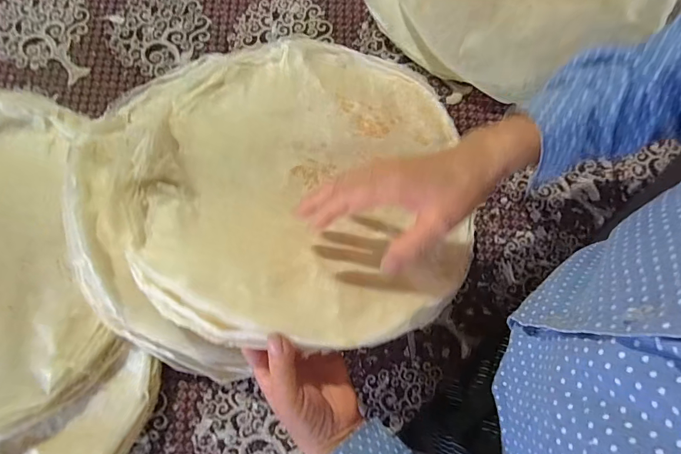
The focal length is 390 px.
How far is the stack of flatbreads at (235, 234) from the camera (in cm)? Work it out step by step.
Endpoints: (65, 219), (472, 221)
Actual span ≈ 40.3 cm
Apparent span = sqrt((472 - 65)^2 + (221 - 219)^2) = 407 px
Distance = focal length * actual span / apparent span = 390 * 40.3 / 407 = 38.6 cm
